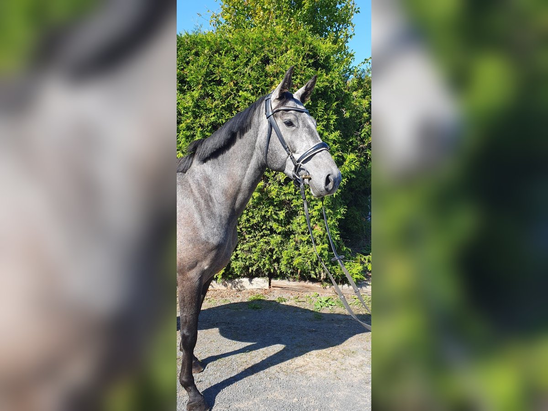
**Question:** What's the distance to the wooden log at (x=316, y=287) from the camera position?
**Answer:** Approximately 340.7 cm.

